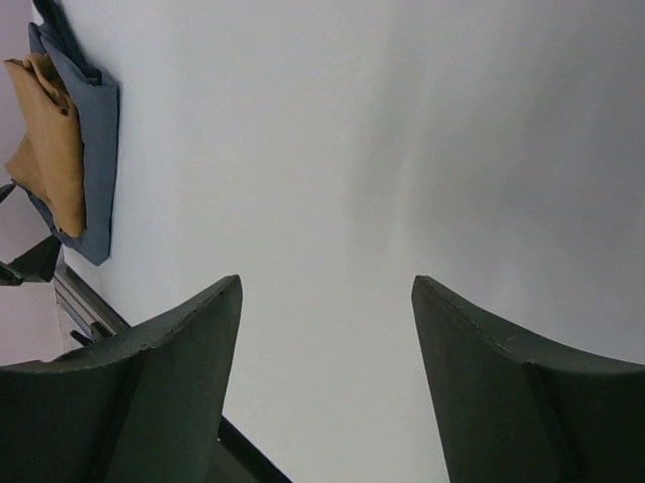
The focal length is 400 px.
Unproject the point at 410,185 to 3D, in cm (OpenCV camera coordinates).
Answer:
(4.8, -3.1, 22.0)

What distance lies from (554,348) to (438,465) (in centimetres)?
20.4

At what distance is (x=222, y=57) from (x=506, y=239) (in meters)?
0.250

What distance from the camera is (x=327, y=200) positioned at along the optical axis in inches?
10.30

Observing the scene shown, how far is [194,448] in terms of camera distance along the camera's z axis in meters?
0.099

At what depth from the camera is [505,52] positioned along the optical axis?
177 millimetres

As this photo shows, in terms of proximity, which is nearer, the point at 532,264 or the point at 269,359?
the point at 532,264

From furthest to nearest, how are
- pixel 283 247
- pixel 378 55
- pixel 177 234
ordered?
pixel 177 234 → pixel 283 247 → pixel 378 55

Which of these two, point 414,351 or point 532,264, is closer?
point 532,264

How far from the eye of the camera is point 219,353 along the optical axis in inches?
4.62

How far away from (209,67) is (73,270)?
509mm

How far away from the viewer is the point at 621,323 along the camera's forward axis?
0.164 metres

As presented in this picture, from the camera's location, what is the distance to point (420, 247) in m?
0.222

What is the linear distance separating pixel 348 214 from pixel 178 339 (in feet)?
0.575

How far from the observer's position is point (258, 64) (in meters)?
0.277

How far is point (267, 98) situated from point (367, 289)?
154 mm

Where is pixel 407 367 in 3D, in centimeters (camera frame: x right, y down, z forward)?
(5.1, 8.1, 24.1)

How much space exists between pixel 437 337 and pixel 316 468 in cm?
26.2

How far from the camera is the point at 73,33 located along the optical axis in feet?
1.578

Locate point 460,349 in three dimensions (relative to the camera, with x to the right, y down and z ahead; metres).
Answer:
(0.035, 0.029, 0.100)

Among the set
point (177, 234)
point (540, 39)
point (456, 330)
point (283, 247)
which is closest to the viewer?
point (456, 330)

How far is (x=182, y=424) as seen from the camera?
0.092 metres

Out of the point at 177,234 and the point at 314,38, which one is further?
the point at 177,234
